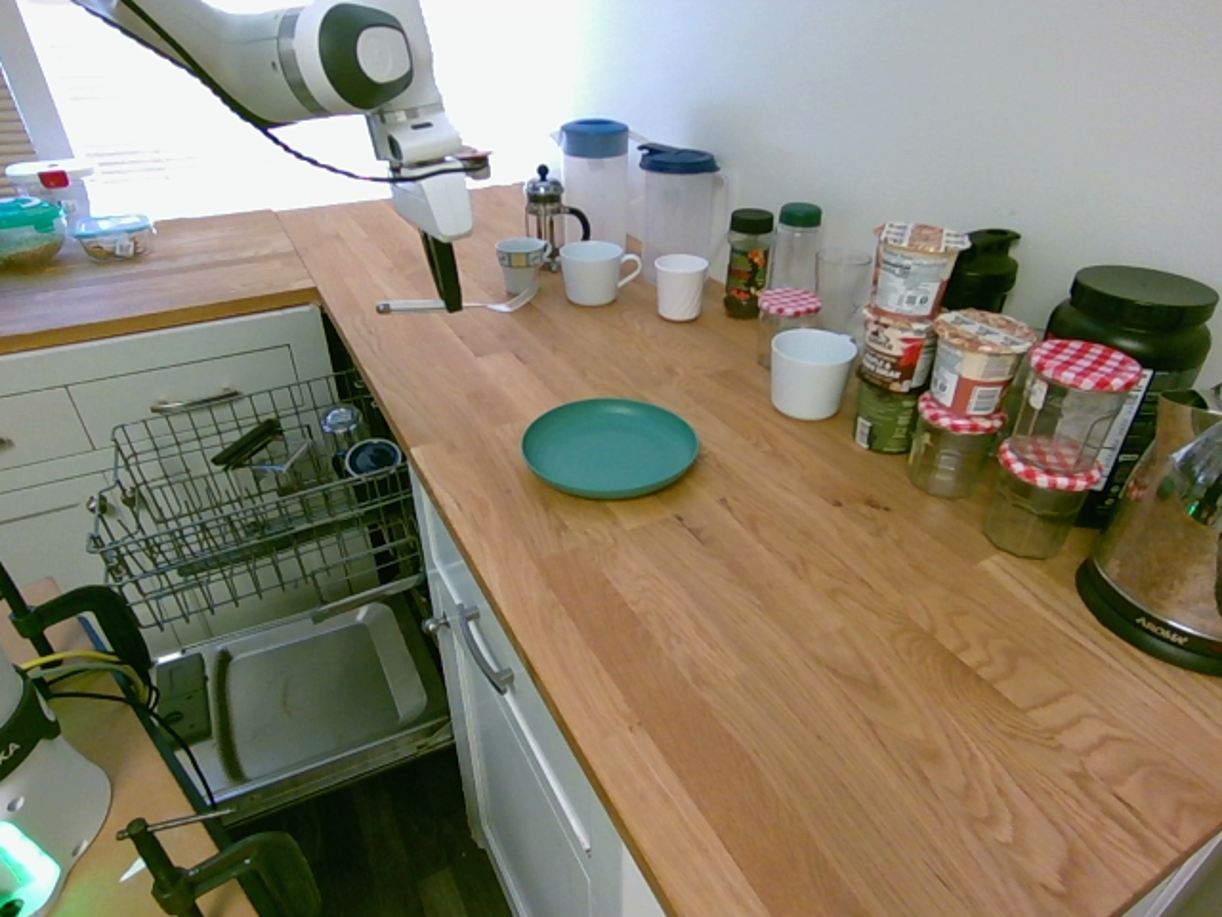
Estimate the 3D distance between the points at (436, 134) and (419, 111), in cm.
4.1
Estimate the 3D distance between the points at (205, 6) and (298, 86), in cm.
10.0
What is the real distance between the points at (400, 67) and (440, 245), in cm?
18.9
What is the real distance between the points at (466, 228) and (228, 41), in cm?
26.0
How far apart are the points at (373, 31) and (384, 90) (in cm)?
4.8
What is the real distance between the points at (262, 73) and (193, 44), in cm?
5.5
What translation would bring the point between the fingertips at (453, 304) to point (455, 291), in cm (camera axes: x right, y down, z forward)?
0.6, -1.2, -1.9
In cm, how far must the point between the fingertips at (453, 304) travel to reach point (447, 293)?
2.4
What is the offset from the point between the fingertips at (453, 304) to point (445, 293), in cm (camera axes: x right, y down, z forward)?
-0.4, -0.9, -2.4
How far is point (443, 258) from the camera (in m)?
0.850
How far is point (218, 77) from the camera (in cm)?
68.0
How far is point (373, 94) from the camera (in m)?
0.681
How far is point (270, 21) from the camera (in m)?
0.665
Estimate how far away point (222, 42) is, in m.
0.672
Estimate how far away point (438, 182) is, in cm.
74.2
